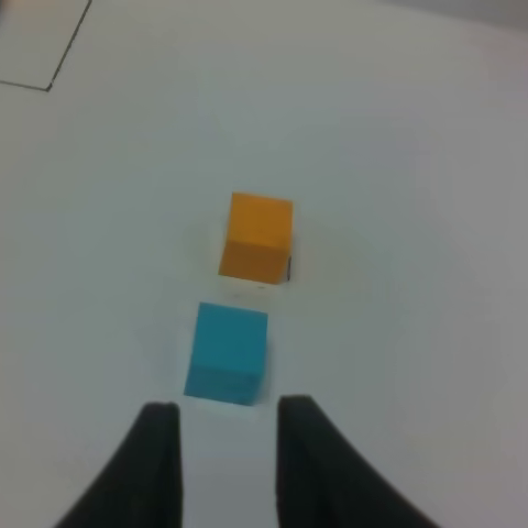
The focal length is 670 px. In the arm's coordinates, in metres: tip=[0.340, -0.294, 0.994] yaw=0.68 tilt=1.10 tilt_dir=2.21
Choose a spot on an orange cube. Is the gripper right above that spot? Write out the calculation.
Orange cube: pixel (257, 237)
Where the gripper would land: below the image
Gap right in the image ≈ 0.058 m
Gap up in the image ≈ 0.222 m
Image right, in the arm's axes = (cos(yaw), sin(yaw)) = (cos(0.68), sin(0.68)) = (0.778, 0.629)
Image up, in the arm's axes = (-sin(yaw), cos(yaw)) = (-0.629, 0.778)
Move = gap right × image right + gap up × image up = 0.058 × (0.778, 0.629) + 0.222 × (-0.629, 0.778) = (-0.095, 0.209) m
New position = tip + move = (0.340, -0.294) + (-0.095, 0.209) = (0.245, -0.085) m
Length of the move = √((-0.095)² + 0.209²) = 0.230 m
Lined up (within 0.02 m)? 0.230 ≥ 0.02, so no
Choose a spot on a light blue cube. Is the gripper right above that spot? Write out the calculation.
Light blue cube: pixel (226, 352)
Where the gripper would land: below the image
Gap right in the image ≈ 0.036 m
Gap up in the image ≈ 0.141 m
Image right, in the arm's axes = (cos(yaw), sin(yaw)) = (cos(0.68), sin(0.68)) = (0.778, 0.629)
Image up, in the arm's axes = (-sin(yaw), cos(yaw)) = (-0.629, 0.778)
Move = gap right × image right + gap up × image up = 0.036 × (0.778, 0.629) + 0.141 × (-0.629, 0.778) = (-0.061, 0.132) m
New position = tip + move = (0.340, -0.294) + (-0.061, 0.132) = (0.279, -0.162) m
Length of the move = √((-0.061)² + 0.132²) = 0.145 m
Lined up (within 0.02 m)? 0.145 ≥ 0.02, so no
